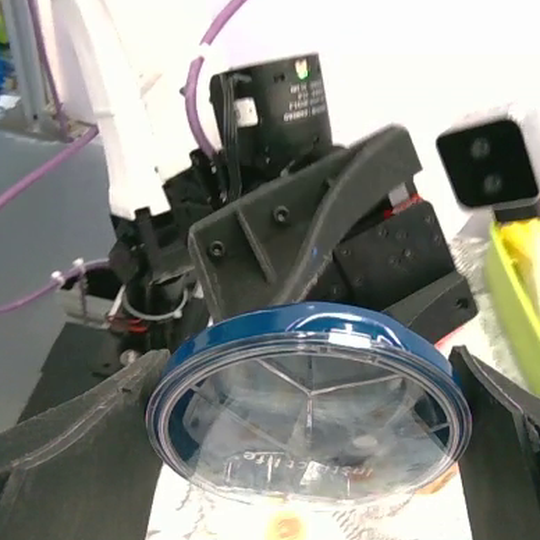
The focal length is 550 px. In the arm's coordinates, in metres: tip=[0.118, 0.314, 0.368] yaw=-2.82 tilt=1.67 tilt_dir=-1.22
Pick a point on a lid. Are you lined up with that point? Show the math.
Lid: at (312, 400)
Where the gripper would land if lowered straight down: below the picture
Gap right in the picture ≈ -0.004 m
Gap up in the picture ≈ -0.026 m (measured parallel to the ground, though from here the point appears above the landing spot)
Picture right, in the arm's axes = (cos(yaw), sin(yaw)) = (cos(-2.82), sin(-2.82)) = (-0.949, -0.316)
Picture up, in the arm's axes = (-sin(yaw), cos(yaw)) = (0.316, -0.949)
Move = gap right × picture right + gap up × picture up = -0.004 × (-0.949, -0.316) + (-0.026) × (0.316, -0.949) = (-0.004, 0.026) m
Goal = tip + move = (0.118, 0.314) + (-0.004, 0.026) = (0.114, 0.340) m
Distance to move = √((-0.004)² + 0.026²) = 0.026 m
Lined up (within 0.02 m)? 0.026 ≥ 0.02, so no
